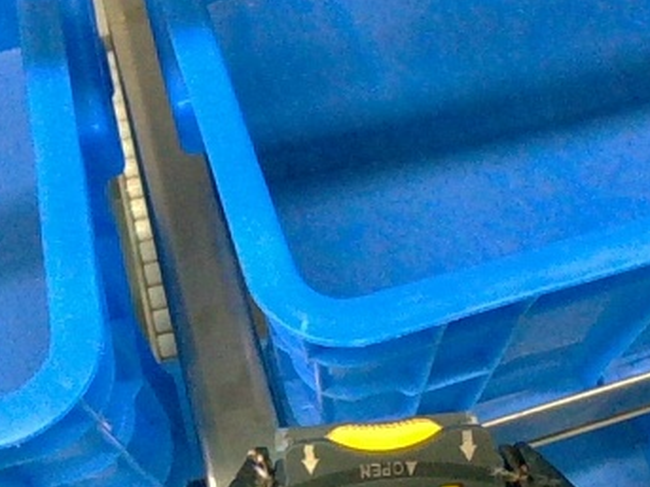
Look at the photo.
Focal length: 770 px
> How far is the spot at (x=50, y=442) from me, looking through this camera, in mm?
215 millimeters or so.
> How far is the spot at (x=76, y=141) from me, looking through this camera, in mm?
249 millimeters or so.
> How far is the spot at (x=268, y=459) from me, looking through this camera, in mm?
82 millimeters or so.
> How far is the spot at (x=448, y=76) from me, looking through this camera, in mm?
471 millimeters or so.
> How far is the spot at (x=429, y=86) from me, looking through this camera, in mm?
467 millimeters or so.
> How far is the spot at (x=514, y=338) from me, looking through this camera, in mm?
262 millimeters or so.
